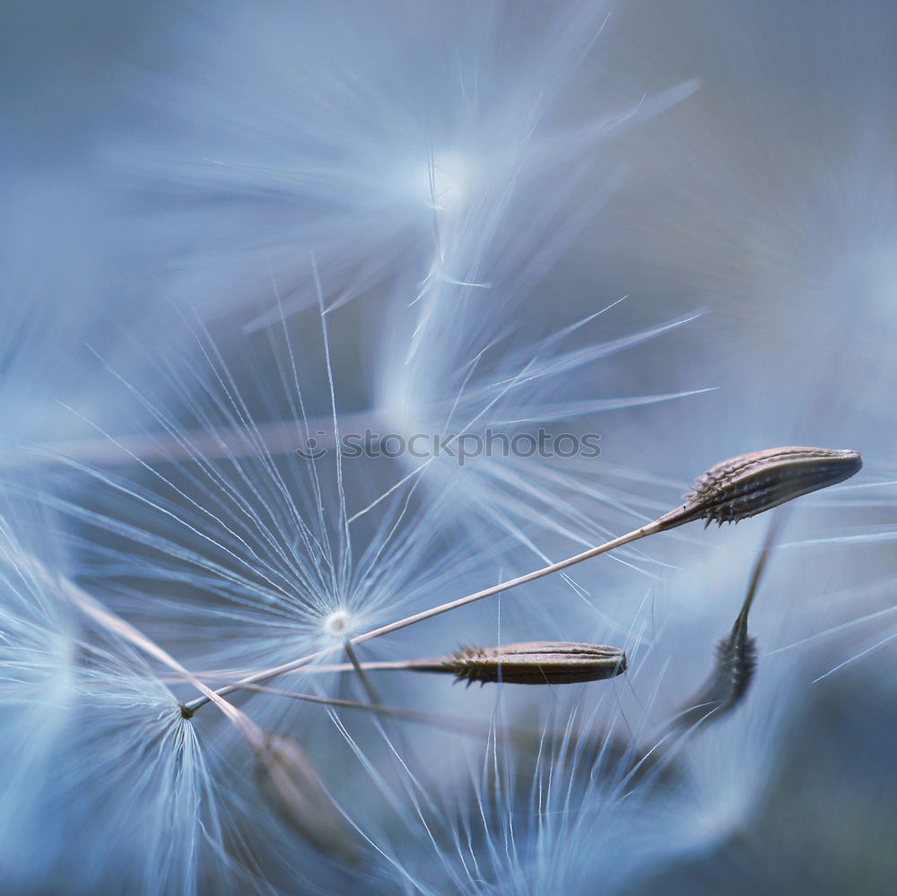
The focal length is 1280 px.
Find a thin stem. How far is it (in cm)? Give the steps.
Location: (448, 607)
Opposite edges: (187, 708), (685, 521)
Size in the image = √((685 - 187)² + (708 - 521)²) = 532 px
Real size ≈ 1.1 cm
Distance from the camera = focal length · real size / size in the image = 1280 · 1.1 / 532 = 2.6 cm
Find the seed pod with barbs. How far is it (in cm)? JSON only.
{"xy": [533, 663], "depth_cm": 2.5}
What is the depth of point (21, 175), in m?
0.035
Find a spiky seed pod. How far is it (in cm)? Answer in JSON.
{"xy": [762, 483], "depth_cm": 2.6}
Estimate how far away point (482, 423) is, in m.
0.031
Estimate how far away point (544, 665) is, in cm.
2.5
